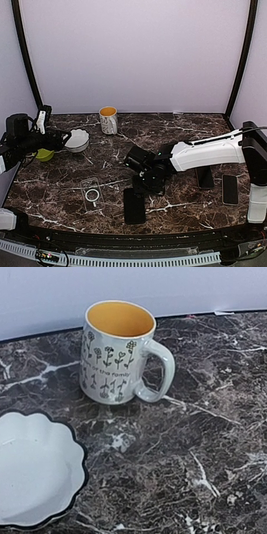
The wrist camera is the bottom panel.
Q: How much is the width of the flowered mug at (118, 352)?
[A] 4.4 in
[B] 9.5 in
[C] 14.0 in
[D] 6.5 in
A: A
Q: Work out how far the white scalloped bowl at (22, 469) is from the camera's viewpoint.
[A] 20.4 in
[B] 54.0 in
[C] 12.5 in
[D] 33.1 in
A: C
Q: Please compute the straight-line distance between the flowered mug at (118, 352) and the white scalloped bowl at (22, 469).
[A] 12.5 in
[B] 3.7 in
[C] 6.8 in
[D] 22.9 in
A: C
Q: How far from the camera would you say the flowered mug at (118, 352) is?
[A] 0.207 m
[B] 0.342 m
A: B
